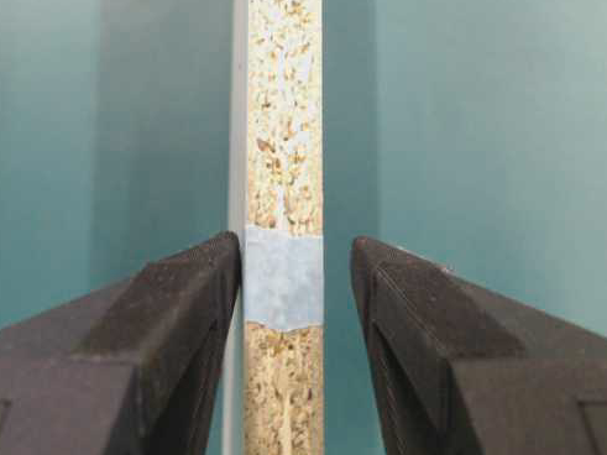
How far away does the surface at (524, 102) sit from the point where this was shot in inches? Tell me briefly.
8.2 inches or so.

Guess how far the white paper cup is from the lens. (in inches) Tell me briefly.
I can't see the white paper cup here.

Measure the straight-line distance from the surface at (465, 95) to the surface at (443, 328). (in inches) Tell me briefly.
Looks like 5.0 inches.

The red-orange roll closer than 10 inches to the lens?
I can't spot any red-orange roll.

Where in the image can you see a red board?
This image doesn't seem to have a red board in it.

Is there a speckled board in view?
yep

